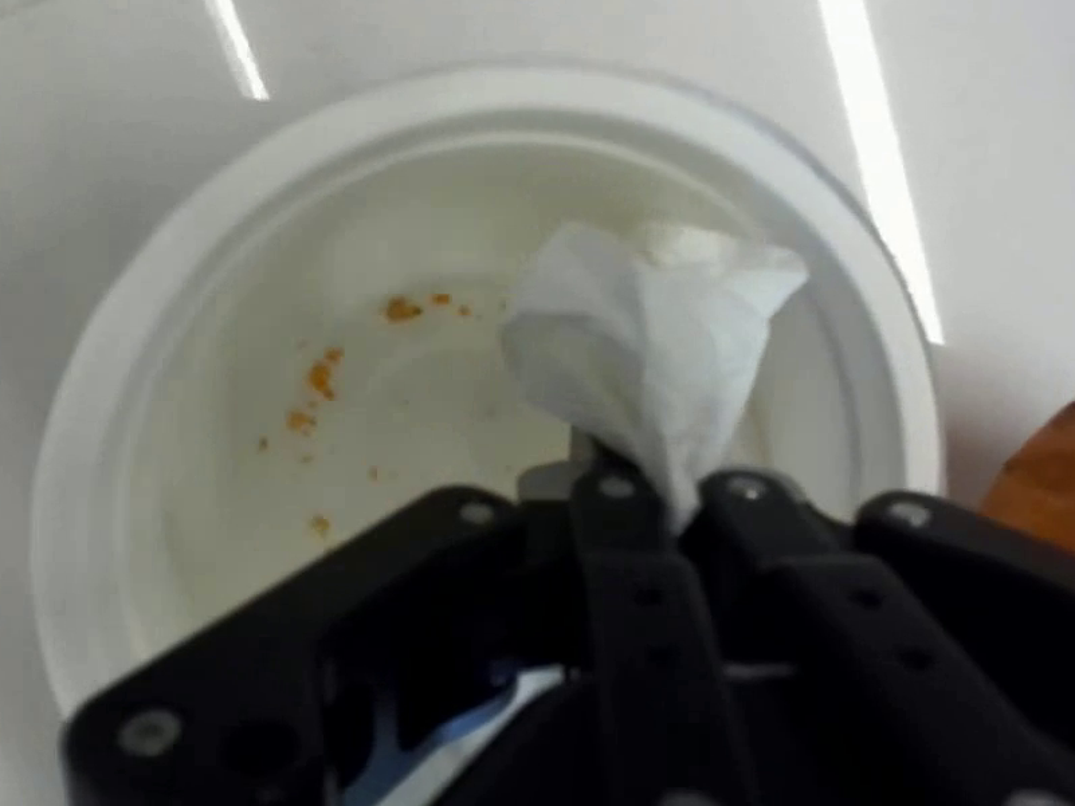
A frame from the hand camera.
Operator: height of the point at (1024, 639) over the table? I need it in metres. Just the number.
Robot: 0.121
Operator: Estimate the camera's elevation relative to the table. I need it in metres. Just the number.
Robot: 0.206
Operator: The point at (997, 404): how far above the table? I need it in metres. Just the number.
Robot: 0.000
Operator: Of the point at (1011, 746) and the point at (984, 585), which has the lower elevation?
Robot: point at (984, 585)
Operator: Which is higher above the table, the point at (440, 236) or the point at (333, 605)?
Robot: point at (333, 605)
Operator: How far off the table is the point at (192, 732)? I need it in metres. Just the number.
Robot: 0.126
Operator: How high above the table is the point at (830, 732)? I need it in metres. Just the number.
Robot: 0.134
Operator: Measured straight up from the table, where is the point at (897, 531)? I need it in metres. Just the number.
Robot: 0.108
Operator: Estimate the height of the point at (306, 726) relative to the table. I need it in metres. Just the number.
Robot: 0.127
